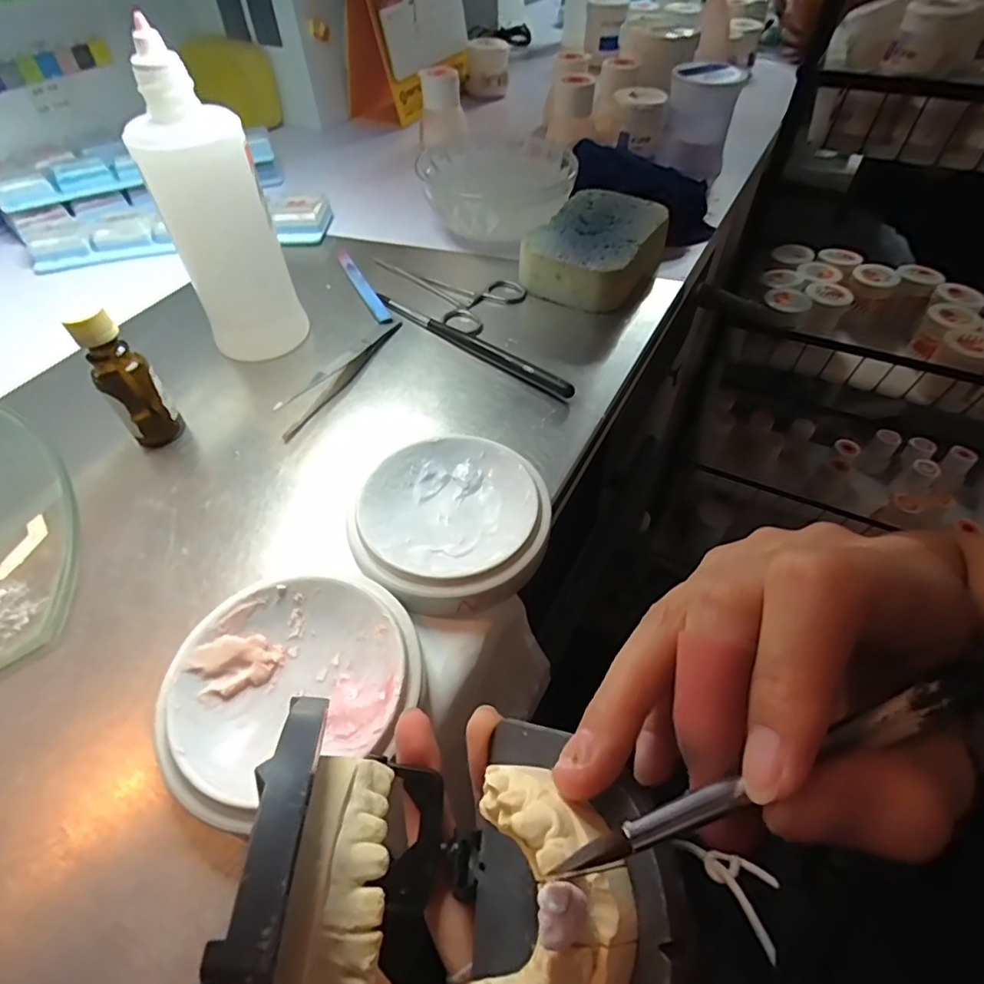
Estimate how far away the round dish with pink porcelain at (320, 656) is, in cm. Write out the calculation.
Opposite edges: (159, 767), (407, 613)
Actual span across the view ≈ 10.8 cm
Span in pixels = √((407 - 159)² + (767 - 613)²) = 292 px
Focal length ≈ 550 px
Depth = focal length · actual span / span in pixels = 550 · 10.8 / 292 = 20.3 cm
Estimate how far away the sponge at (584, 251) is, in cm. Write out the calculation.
Opposite edges: (519, 251), (663, 251)
Actual span across the view ≈ 10.5 cm
Span in pixels = 663 - 519 = 144 px
Depth = focal length · actual span / span in pixels = 550 · 10.5 / 144 = 40.1 cm
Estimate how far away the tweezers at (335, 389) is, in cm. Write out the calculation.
Opposite edges: (282, 436), (401, 323)
Actual span across the view ≈ 10.0 cm
Span in pixels = √((401 - 282)² + (436 - 323)²) = 164 px
Depth = focal length · actual span / span in pixels = 550 · 10.0 / 164 = 33.5 cm
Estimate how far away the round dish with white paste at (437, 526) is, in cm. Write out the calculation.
Opposite edges: (347, 526), (551, 526)
Actual span across the view ≈ 9.4 cm
Span in pixels = 551 - 347 = 204 px
Depth = focal length · actual span / span in pixels = 550 · 9.4 / 204 = 25.3 cm
